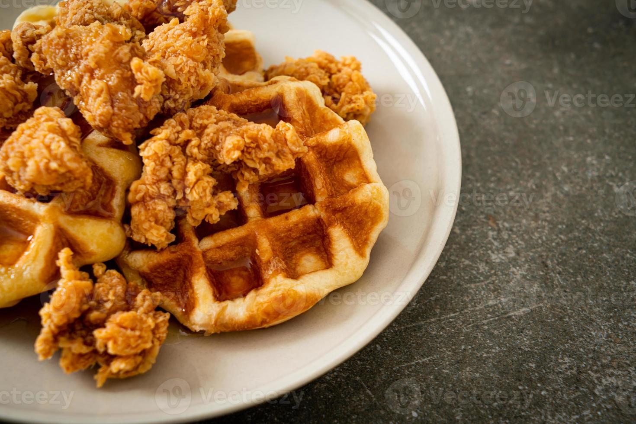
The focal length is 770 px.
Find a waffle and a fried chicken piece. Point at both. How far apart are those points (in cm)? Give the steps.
Waffle: at (274, 223), depth ~ 28.7 cm
Fried chicken piece: at (196, 162), depth ~ 26.6 cm
Gap across the image ~ 3.4 cm
Depth gap = 28.7 - 26.6 = 2.1 cm
Straight-line distance = sqrt(gap across the image**2 + depth gap**2) = sqrt(3.4**2 + 2.1**2) = 4.0 cm
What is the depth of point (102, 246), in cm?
26.6
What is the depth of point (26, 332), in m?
0.265
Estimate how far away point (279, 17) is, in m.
0.357
